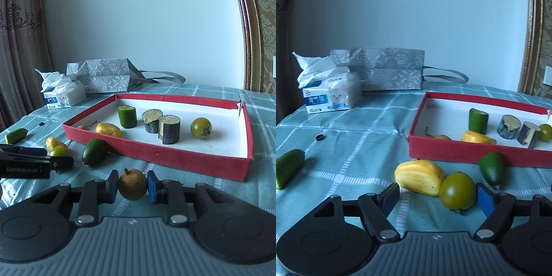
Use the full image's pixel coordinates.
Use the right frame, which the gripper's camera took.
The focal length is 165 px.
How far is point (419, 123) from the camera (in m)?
0.26
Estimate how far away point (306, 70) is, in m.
0.26
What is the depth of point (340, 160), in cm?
19.8
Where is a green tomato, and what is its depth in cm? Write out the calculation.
Position in the image: (457, 190)
Opposite edges: (442, 204), (473, 180)
Size in pixels = sqrt((473 - 442)^2 + (204 - 180)^2) = 39 px
Actual size ≈ 3.6 cm
Distance = focal length * actual size / size in pixels = 165 * 3.6 / 39 = 15.2 cm
